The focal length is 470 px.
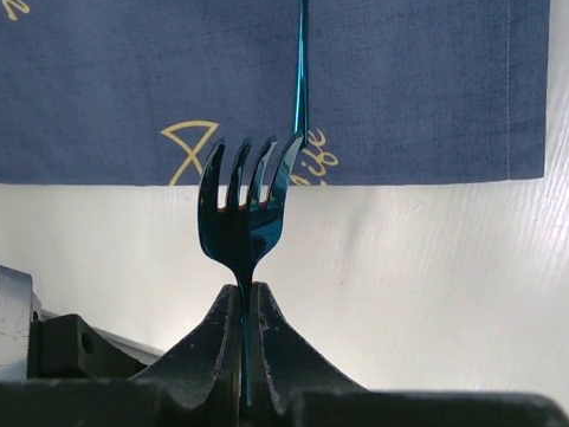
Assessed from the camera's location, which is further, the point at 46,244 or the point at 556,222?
the point at 46,244

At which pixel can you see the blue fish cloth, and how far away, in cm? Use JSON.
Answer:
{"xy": [92, 56], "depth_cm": 36.5}

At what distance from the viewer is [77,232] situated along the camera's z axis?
435 mm

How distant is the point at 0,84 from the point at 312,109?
0.29 metres

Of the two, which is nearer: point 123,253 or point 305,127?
point 305,127

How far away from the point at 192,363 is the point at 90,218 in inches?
15.01

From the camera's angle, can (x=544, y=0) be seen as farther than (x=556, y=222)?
No

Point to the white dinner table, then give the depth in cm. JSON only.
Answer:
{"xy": [447, 269], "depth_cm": 33.8}

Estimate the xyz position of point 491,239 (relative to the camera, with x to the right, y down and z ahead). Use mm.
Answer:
(140, 18, 322)

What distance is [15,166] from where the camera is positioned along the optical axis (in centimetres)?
42.3

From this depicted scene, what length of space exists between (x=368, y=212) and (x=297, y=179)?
5.7 cm

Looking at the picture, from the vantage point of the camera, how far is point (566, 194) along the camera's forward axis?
300 mm

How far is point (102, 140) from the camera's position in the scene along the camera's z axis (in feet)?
1.27

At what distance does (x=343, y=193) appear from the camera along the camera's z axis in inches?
13.48

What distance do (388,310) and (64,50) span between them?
0.34 metres

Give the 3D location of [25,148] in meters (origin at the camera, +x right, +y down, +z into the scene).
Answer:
(-0.239, -0.060, 0.414)

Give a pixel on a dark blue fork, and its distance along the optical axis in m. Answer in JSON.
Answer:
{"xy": [244, 215], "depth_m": 0.137}

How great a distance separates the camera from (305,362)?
0.272 ft

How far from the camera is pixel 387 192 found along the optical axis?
0.33 metres

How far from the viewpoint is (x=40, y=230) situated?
0.45 metres
